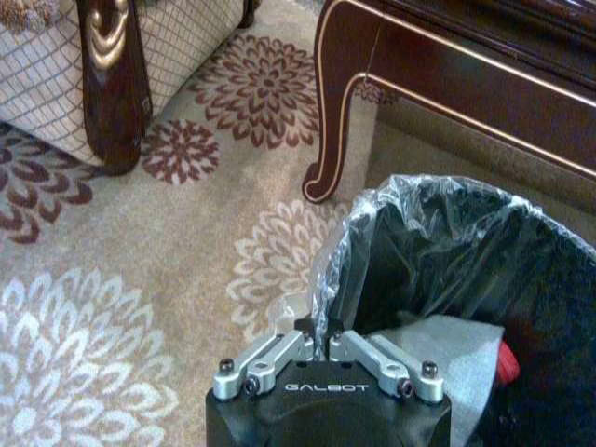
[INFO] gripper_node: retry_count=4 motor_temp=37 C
distance from camera to the bin near 484,270 in meters?
0.244 m or so.
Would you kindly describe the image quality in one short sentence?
The picture is somewhat grainy and soft, but the main objects are still clear.
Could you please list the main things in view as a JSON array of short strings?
["robot gripper", "lined bin", "plastic liner", "pale grey item in the bin", "red item in the bin", "dark wooden furniture with a curved leg", "upholstered seat", "floral carpet"]
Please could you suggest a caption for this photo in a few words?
Robot gripper at a lined bin
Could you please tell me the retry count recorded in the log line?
The recorded retry count is 4.
